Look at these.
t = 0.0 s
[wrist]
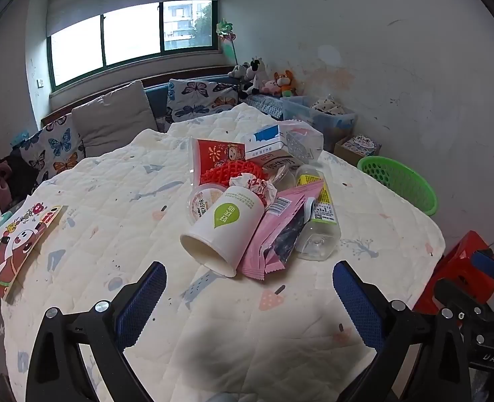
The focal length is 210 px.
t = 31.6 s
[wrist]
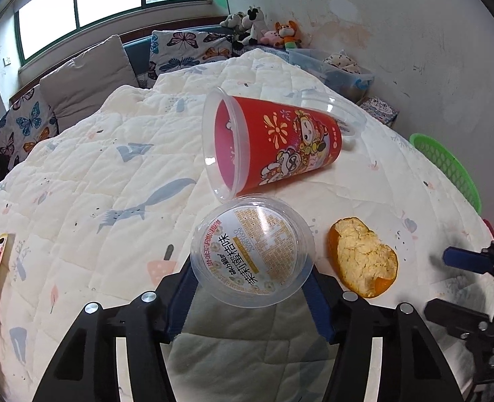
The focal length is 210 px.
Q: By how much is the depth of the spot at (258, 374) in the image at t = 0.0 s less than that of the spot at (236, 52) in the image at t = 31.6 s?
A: 1104 mm
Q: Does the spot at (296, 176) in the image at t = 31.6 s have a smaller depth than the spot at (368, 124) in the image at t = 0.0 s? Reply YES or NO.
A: YES
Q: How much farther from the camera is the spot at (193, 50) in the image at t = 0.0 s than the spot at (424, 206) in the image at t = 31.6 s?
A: 1724 mm
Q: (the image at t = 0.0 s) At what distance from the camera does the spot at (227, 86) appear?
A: 1538 mm
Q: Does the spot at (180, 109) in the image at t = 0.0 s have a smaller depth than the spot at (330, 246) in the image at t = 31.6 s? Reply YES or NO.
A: NO
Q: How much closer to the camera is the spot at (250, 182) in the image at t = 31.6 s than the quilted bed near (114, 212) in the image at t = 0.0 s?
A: 162 mm
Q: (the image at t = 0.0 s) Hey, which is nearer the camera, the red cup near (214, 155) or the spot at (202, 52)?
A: the red cup near (214, 155)
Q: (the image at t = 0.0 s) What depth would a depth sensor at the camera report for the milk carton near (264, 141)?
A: 290 mm
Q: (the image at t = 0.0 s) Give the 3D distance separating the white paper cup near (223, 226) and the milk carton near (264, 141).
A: 158 mm
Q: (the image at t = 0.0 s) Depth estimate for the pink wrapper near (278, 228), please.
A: 205 mm
